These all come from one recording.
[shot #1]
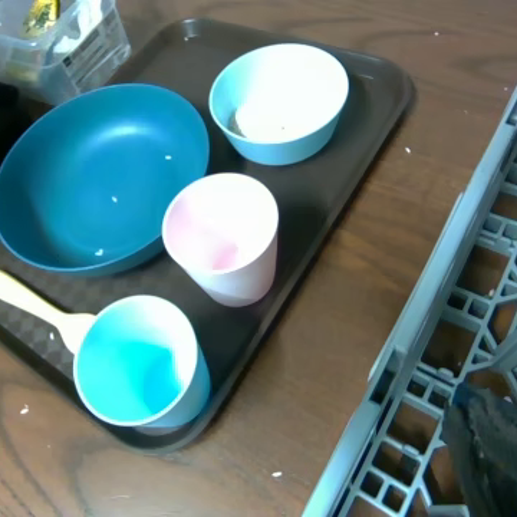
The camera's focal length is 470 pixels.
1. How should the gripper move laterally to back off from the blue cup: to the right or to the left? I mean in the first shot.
Right.
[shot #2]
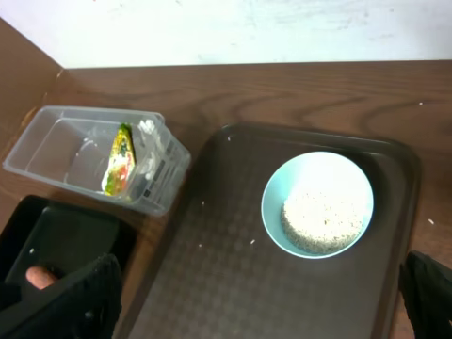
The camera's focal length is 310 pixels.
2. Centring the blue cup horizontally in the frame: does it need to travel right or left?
Left.
